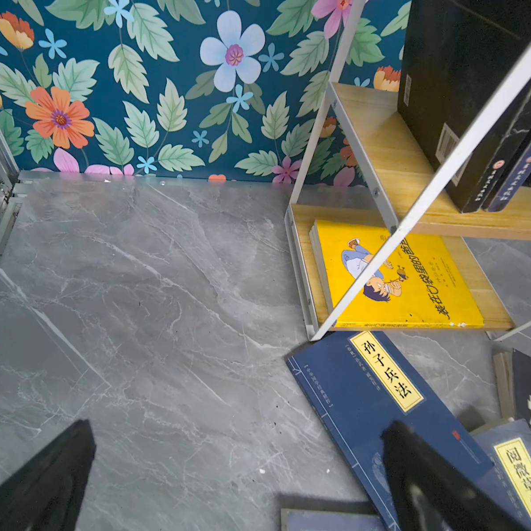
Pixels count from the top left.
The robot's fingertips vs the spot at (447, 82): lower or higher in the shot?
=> lower
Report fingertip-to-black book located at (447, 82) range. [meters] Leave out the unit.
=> 0.269
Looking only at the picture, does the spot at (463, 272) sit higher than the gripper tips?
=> yes
